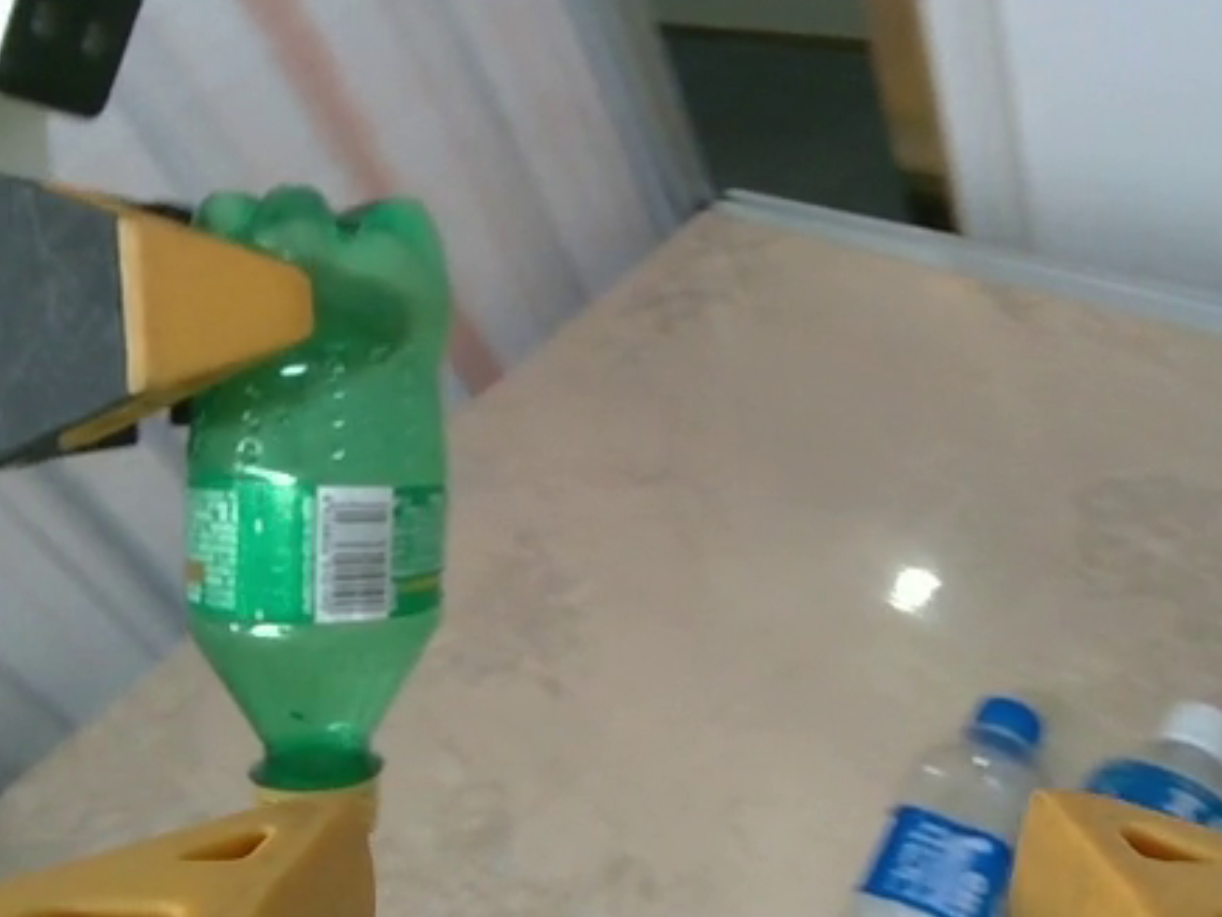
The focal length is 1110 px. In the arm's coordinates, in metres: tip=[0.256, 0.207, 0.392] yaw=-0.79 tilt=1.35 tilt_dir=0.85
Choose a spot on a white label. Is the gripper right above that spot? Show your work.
White label: pixel (351, 562)
Spot straight below the gripper: below the image
Offset right in the image ≈ -0.105 m
Offset up in the image ≈ 0.127 m
Image right, in the arm's axes = (cos(yaw), sin(yaw)) = (cos(-0.79), sin(-0.79)) = (0.704, -0.710)
Image up, in the arm's axes = (-sin(yaw), cos(yaw)) = (0.710, 0.704)
Move = offset right × image right + offset up × image up = -0.105 × (0.704, -0.710) + 0.127 × (0.710, 0.704) = (0.016, 0.164) m
Goal = tip + move = (0.256, 0.207) + (0.016, 0.164) = (0.272, 0.371) m
Distance to move = √(0.016² + 0.164²) = 0.165 m
Lined up (within 0.02 m)? 0.165 ≥ 0.02, so no
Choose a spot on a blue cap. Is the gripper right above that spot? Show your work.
Blue cap: pixel (1007, 719)
Spot straight below the gripper: below the image
Offset right in the image ≈ 0.035 m
Offset up in the image ≈ 0.241 m
Image right, in the arm's axes = (cos(yaw), sin(yaw)) = (cos(-0.79), sin(-0.79)) = (0.704, -0.710)
Image up, in the arm's axes = (-sin(yaw), cos(yaw)) = (0.710, 0.704)
Move = offset right × image right + offset up × image up = 0.035 × (0.704, -0.710) + 0.241 × (0.710, 0.704) = (0.196, 0.145) m
Goal = tip + move = (0.256, 0.207) + (0.196, 0.145) = (0.452, 0.352) m
Distance to move = √(0.196² + 0.145²) = 0.244 m
Lined up (within 0.02 m)? 0.244 ≥ 0.02, so no
